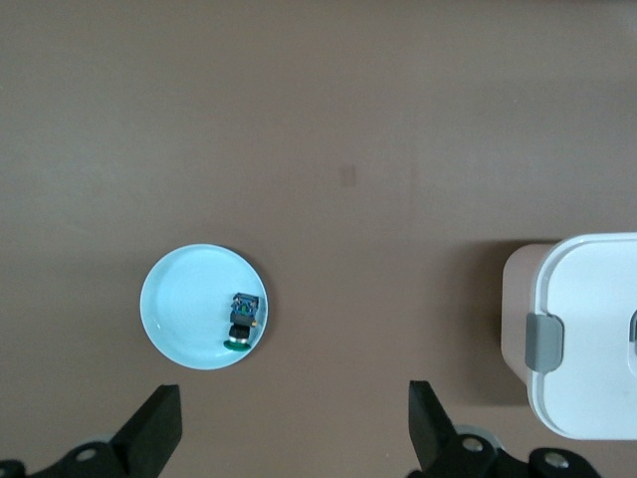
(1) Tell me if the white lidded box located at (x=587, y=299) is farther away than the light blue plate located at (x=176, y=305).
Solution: no
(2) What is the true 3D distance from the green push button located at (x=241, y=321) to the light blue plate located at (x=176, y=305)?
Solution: 11 centimeters
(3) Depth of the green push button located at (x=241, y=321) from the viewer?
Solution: 54 centimeters
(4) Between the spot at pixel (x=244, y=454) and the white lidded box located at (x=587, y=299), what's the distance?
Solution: 52 centimeters
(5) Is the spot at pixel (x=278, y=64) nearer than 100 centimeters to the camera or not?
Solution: yes
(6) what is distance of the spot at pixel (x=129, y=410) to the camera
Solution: 59 centimeters
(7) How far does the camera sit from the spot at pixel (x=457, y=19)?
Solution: 54 centimeters
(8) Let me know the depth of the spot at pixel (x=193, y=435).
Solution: 59 centimeters
